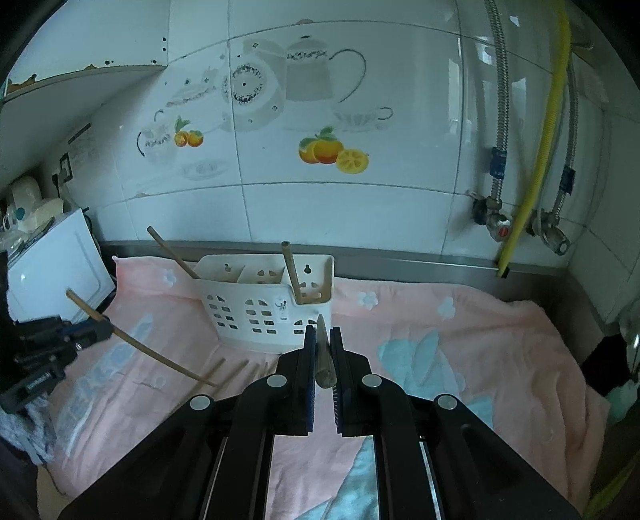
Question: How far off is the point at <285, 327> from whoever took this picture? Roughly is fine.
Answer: Roughly 33 cm.

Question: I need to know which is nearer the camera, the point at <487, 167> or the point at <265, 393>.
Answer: The point at <265, 393>.

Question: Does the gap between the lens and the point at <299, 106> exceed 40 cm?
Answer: No.

